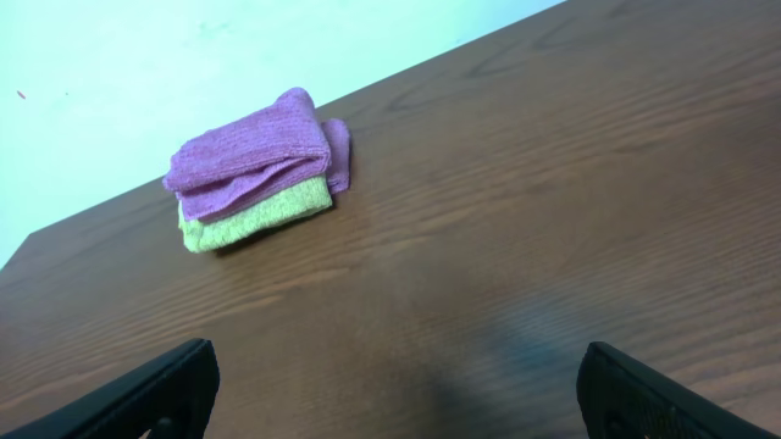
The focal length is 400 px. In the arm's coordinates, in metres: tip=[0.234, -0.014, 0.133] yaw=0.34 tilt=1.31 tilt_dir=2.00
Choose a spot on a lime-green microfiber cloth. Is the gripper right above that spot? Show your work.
Lime-green microfiber cloth: at (302, 200)
Spot straight below the gripper: below the picture
Offset right in the picture ≈ -0.131 m
Offset up in the picture ≈ 0.245 m
Picture right, in the arm's axes = (cos(yaw), sin(yaw)) = (cos(0.34), sin(0.34)) = (0.943, 0.333)
Picture up, in the arm's axes = (-sin(yaw), cos(yaw)) = (-0.333, 0.943)
Move = offset right · picture right + offset up · picture up = -0.131 · (0.943, 0.333) + 0.245 · (-0.333, 0.943) = (-0.205, 0.187) m
Goal = tip + move = (0.234, -0.014) + (-0.205, 0.187) = (0.029, 0.173) m
Length of the move = √((-0.205)² + 0.187²) = 0.277 m
Lined up (within 0.02 m)? 0.277 ≥ 0.02, so no
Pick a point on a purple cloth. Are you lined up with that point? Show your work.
Purple cloth: at (256, 156)
Spot straight below the gripper: below the picture
Offset right in the picture ≈ -0.150 m
Offset up in the picture ≈ 0.254 m
Picture right, in the arm's axes = (cos(yaw), sin(yaw)) = (cos(0.34), sin(0.34)) = (0.943, 0.333)
Picture up, in the arm's axes = (-sin(yaw), cos(yaw)) = (-0.333, 0.943)
Move = offset right · picture right + offset up · picture up = -0.150 · (0.943, 0.333) + 0.254 · (-0.333, 0.943) = (-0.226, 0.190) m
Goal = tip + move = (0.234, -0.014) + (-0.226, 0.190) = (0.008, 0.176) m
Length of the move = √((-0.226)² + 0.190²) = 0.295 m
Lined up (within 0.02 m)? 0.295 ≥ 0.02, so no
